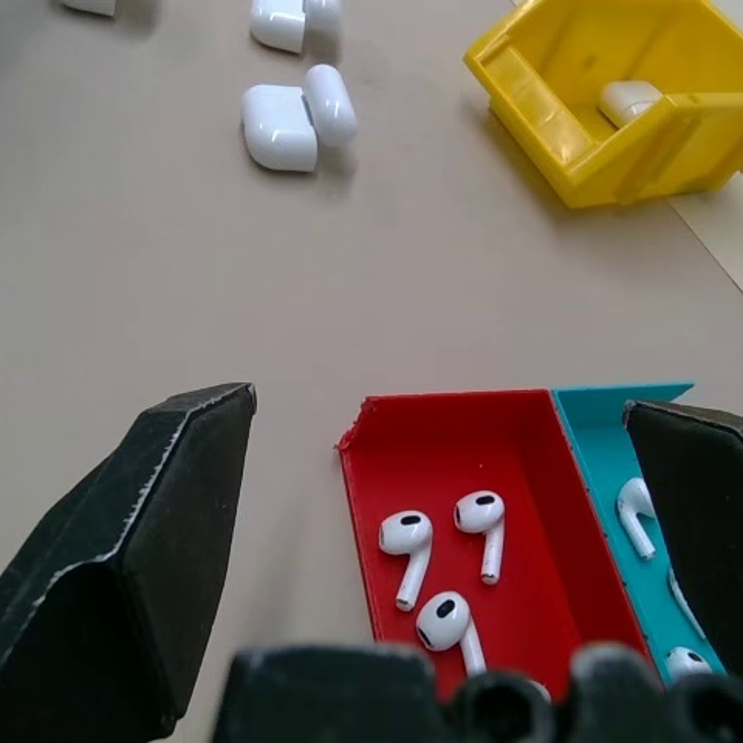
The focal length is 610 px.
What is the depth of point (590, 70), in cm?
39.0
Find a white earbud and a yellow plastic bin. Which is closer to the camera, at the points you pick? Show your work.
White earbud: at (404, 533), depth ~ 19.4 cm
Yellow plastic bin: at (680, 42), depth ~ 39.9 cm
Comparison: 19.4 < 39.9
Closer to the camera: white earbud
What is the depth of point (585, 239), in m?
0.34
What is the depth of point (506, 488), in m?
0.23
